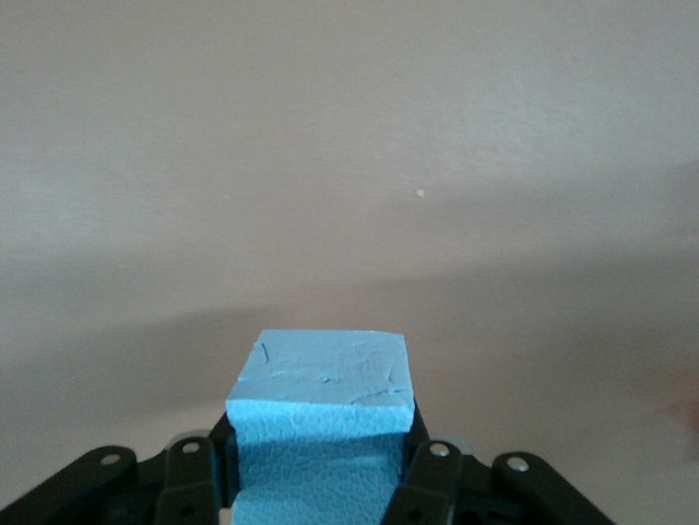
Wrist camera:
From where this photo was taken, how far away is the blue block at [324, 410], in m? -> 0.116 meters
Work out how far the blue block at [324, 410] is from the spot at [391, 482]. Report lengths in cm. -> 3.0 centimeters
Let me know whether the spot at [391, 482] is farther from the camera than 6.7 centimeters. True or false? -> true
